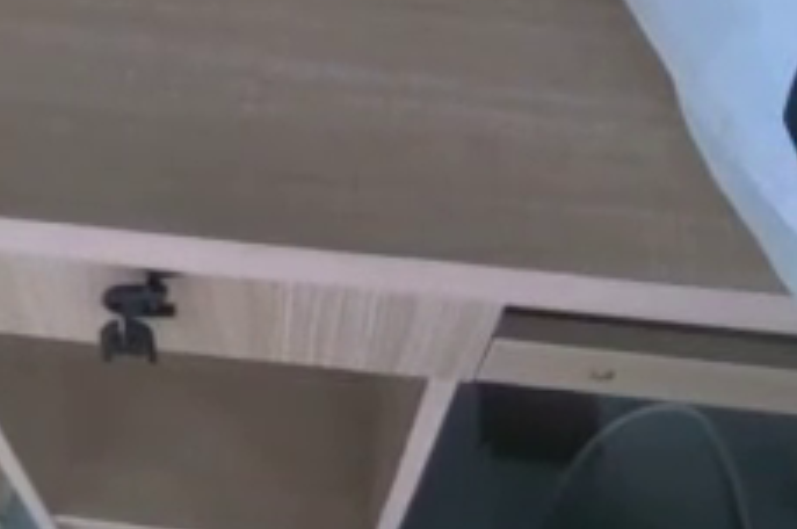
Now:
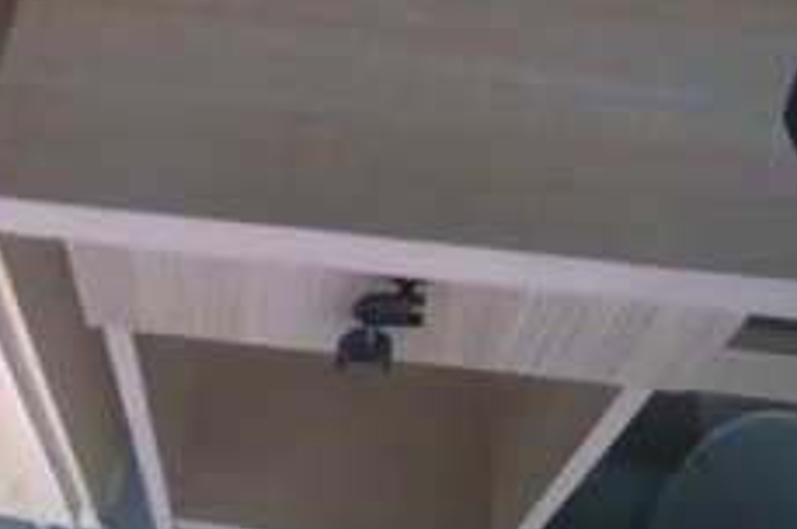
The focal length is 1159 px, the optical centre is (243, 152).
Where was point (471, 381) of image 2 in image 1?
[356, 375]
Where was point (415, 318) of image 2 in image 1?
[168, 309]
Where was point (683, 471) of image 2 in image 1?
[576, 466]
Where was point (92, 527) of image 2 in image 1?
out of view
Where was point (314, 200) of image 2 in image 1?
[43, 190]
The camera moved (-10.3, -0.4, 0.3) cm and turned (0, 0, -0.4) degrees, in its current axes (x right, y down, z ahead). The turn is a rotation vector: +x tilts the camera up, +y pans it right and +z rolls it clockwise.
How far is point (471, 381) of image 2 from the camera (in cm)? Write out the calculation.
Same point in image 1: (356, 375)
Lens distortion: small
With the camera's turn undone = (356, 375) rotated by (0, 0, 0.4) degrees = (354, 376)
Disparity in x = 354 - 471 = -117 px
Pixels from centre = 354 - 243 = 111 px
Depth = (focal length * move right - pixels from centre * move ahead) / disparity = (1159 * (-10.3) - 111 * 0.3) / (-117) = (-11937.7 - 33.3) / (-117) = -11971 / (-117) = 102.3 cm
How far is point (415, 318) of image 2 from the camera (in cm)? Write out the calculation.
Same point in image 1: (168, 309)
Lens distortion: small
With the camera's turn undone = (168, 309) rotated by (0, 0, 0.4) degrees = (167, 308)
Disparity in x = 167 - 415 = -248 px
Pixels from centre = 167 - 243 = -76 px
Depth = (focal length * move right - pixels from centre * move ahead) / disparity = (1159 * (-10.3) - (-76) * 0.3) / (-248) = (-11937.7 - (-22.8)) / (-248) = -11914.9 / (-248) = 48.0 cm
